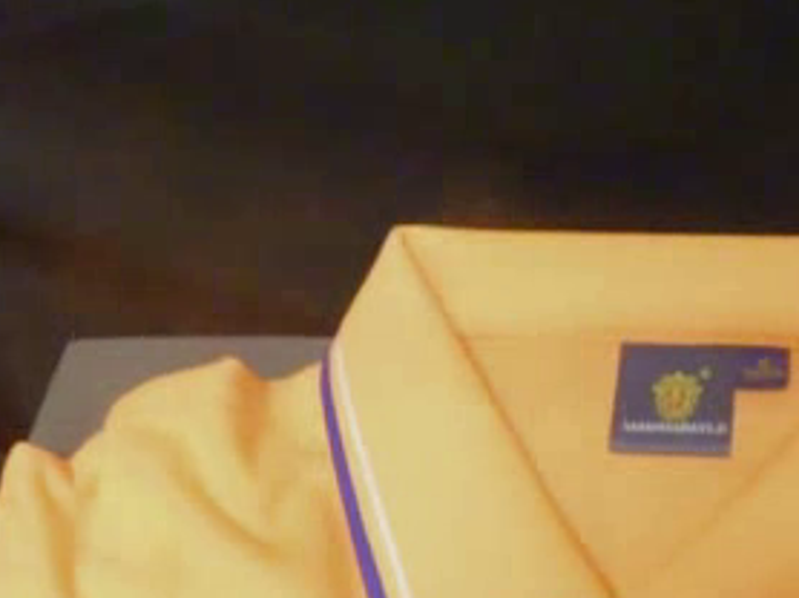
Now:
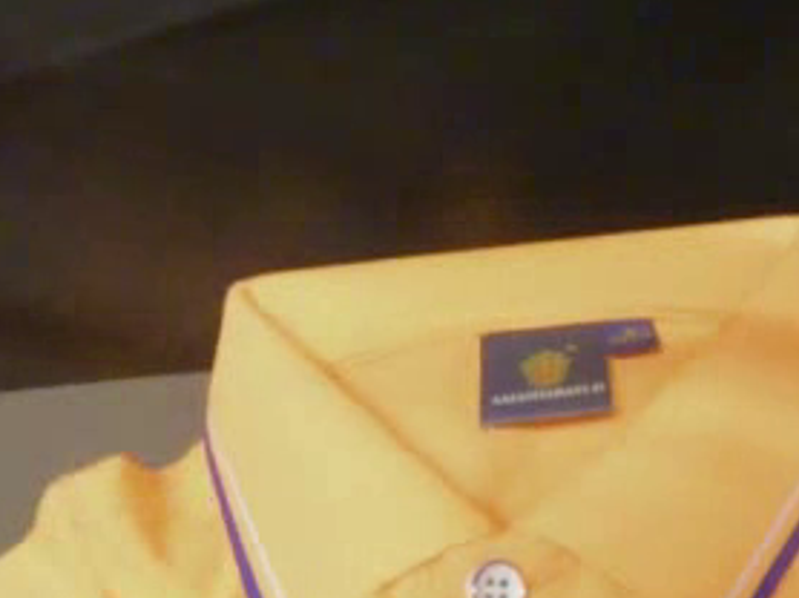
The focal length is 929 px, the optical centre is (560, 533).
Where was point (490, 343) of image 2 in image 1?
[628, 354]
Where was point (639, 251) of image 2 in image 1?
[787, 263]
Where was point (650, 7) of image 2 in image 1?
out of view
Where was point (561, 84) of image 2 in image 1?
[681, 65]
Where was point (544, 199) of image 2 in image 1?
[648, 180]
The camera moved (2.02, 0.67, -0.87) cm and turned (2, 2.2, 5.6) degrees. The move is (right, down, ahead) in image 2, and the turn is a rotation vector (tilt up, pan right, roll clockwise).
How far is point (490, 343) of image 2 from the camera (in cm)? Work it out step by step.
Match in image 1: (628, 354)
Lens distortion: too large to triangulate
Depth ≈ 21.4 cm
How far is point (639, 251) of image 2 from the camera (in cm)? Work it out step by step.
Match in image 1: (787, 263)
Lens distortion: too large to triangulate
Depth ≈ 20.7 cm
